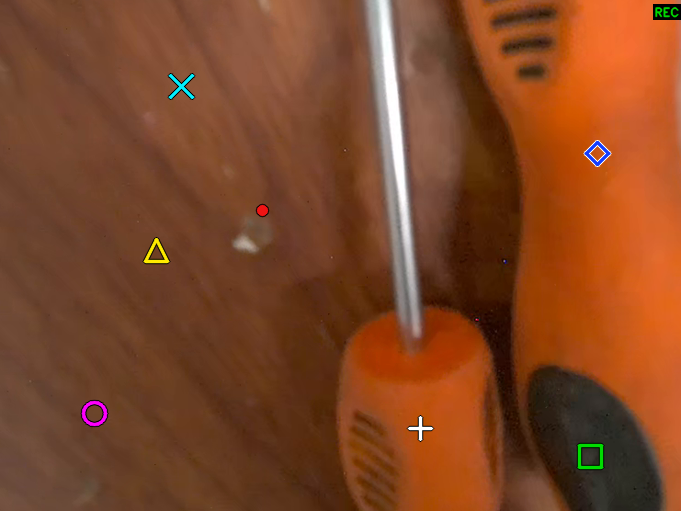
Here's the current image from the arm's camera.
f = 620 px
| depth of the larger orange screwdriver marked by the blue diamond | 53 mm |
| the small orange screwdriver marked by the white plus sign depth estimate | 66 mm |
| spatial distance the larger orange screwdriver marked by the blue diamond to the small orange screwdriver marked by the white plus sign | 32 mm |
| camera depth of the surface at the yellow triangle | 72 mm |
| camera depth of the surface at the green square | 60 mm |
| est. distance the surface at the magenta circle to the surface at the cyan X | 40 mm |
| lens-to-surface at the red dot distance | 70 mm |
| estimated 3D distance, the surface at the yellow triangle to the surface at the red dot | 12 mm |
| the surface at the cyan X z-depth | 64 mm |
